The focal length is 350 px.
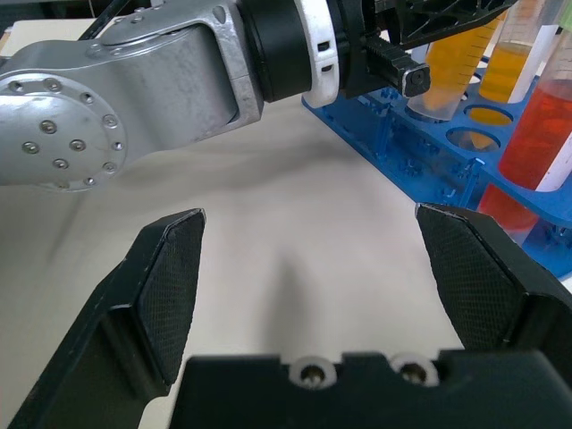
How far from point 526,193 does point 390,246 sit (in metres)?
0.066

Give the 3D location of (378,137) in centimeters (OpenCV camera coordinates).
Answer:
(6.3, -5.1, 23.2)

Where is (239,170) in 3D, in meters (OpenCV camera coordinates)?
(-0.029, -0.029, 0.236)

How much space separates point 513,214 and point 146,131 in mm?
168

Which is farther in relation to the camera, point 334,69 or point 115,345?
point 334,69

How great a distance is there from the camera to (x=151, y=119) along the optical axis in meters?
0.137

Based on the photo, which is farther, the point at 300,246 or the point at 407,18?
the point at 300,246

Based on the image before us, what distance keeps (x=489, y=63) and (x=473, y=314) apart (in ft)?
0.678

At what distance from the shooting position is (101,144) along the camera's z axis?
13.5 cm

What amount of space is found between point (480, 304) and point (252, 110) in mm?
110

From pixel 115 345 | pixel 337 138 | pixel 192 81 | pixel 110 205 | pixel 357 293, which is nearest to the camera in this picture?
pixel 115 345

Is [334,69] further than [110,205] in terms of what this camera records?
No

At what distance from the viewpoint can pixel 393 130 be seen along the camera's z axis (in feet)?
0.738

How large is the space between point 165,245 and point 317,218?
13.6cm

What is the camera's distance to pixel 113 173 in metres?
0.145

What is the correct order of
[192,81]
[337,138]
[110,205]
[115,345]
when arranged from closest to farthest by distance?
[115,345]
[192,81]
[110,205]
[337,138]

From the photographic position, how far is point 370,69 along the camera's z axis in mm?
146

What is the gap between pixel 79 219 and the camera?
19.8cm

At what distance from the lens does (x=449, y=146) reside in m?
0.180

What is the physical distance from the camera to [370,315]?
0.508ft

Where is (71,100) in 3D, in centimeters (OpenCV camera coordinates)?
(-7.5, -4.0, 12.3)

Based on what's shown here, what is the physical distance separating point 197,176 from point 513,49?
0.674ft

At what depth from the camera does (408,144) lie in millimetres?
217
